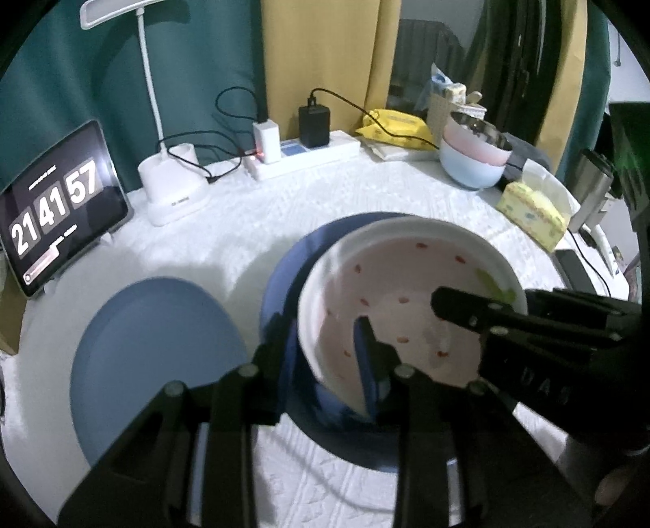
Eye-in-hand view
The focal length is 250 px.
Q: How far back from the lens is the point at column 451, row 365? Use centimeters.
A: 12.0 centimeters
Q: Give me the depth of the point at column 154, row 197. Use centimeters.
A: 29.7 centimeters
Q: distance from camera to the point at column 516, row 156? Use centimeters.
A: 35.8 centimeters
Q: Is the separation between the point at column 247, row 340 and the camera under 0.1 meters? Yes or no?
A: No
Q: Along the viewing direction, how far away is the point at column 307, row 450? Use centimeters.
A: 14.2 centimeters
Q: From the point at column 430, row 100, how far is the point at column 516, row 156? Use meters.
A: 0.216 meters
